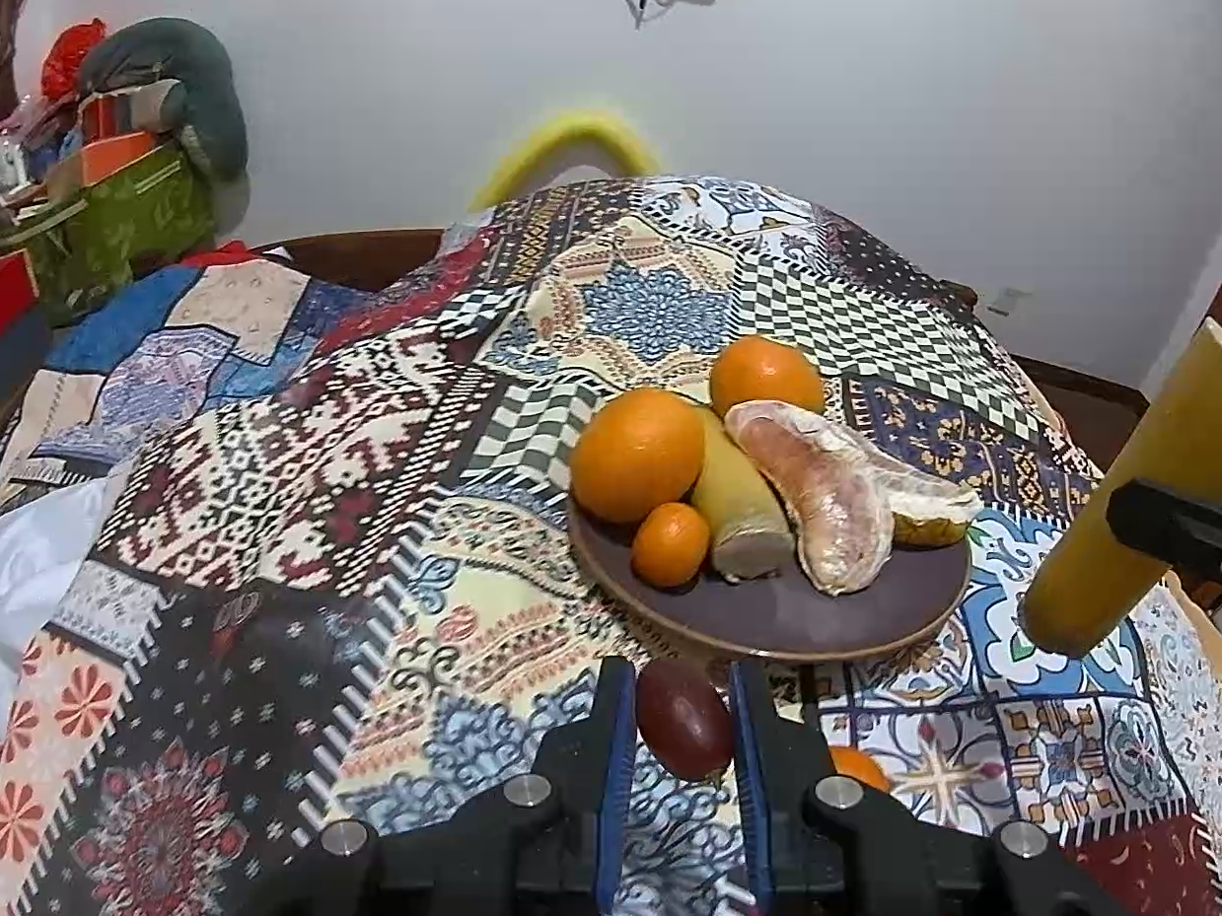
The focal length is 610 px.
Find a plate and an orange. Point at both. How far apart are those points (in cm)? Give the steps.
Plate: at (781, 618), depth ≈ 25.0 cm
Orange: at (638, 454), depth ≈ 24.8 cm
Gap in the image plane ≈ 9.1 cm
Depth gap = 25.0 - 24.8 = 0.2 cm
Total distance = sqrt(gap in the image plane^2 + depth gap^2) = sqrt(9.1^2 + 0.2^2) = 9.1 cm
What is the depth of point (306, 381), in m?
0.283
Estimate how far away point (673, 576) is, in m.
0.243
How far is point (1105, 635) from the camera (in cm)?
15.9
